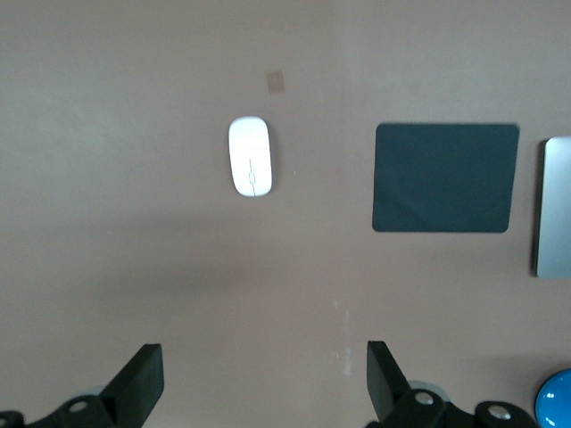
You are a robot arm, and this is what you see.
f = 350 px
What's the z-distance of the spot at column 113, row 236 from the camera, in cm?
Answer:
About 54.3 cm.
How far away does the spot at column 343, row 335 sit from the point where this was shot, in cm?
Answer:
About 56.3 cm.
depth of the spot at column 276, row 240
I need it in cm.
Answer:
About 53.6 cm.
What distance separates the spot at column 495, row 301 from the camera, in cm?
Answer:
About 54.4 cm.
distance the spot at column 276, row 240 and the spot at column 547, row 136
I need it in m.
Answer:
About 0.422 m.
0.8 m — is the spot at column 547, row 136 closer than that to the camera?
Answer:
Yes.
